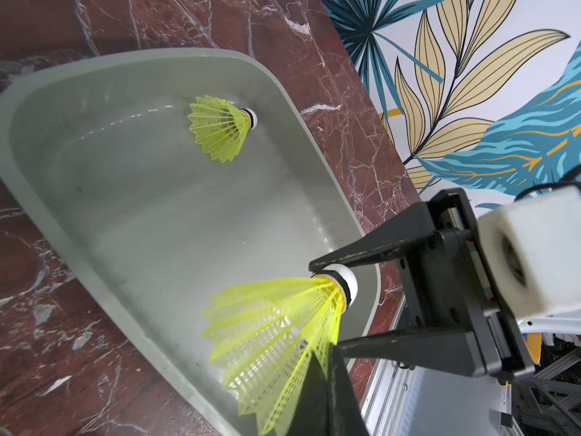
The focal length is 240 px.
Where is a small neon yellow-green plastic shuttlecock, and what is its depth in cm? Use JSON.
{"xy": [223, 123], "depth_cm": 28.6}
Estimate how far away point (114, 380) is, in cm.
19.8
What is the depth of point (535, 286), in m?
0.078
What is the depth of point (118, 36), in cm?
25.3
